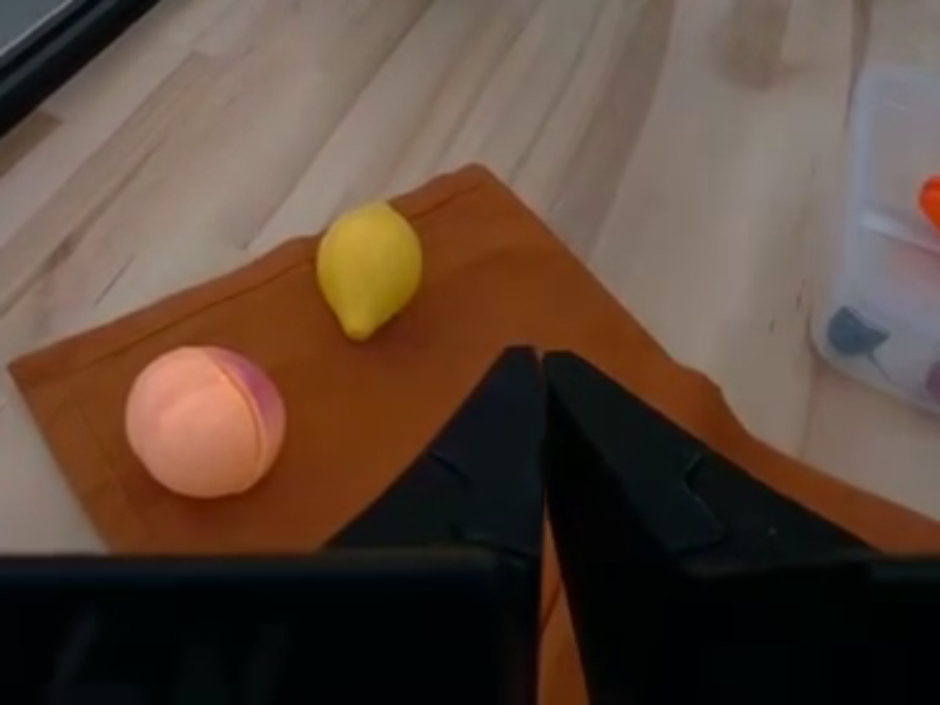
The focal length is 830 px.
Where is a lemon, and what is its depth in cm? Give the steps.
Location: (369, 256)
Endpoints: (327, 300), (410, 228)
Size in pixels = sqrt((410 - 327)^2 + (300 - 228)^2) = 110 px
Actual size ≈ 4.5 cm
Depth = focal length * actual size / size in pixels = 830 * 4.5 / 110 = 34.0 cm
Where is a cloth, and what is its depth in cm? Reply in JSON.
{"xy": [509, 295], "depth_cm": 37.3}
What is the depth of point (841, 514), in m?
0.333
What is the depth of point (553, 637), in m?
0.271
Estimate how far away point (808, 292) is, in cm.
40.8
